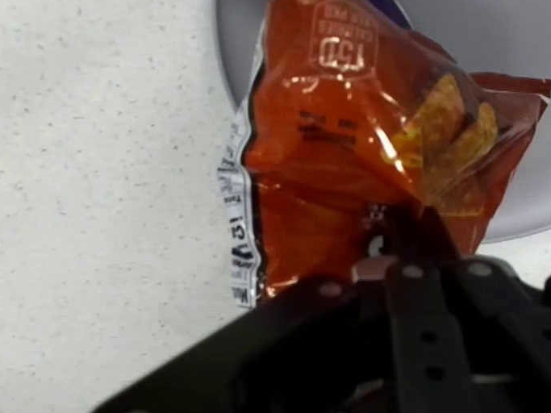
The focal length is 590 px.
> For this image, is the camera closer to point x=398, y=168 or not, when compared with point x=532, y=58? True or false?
true
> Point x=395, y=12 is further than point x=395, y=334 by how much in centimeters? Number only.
16.5
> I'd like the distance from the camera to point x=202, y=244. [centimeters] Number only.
37.0
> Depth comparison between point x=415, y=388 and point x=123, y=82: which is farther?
point x=123, y=82
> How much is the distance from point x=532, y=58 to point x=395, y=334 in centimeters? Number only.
24.6
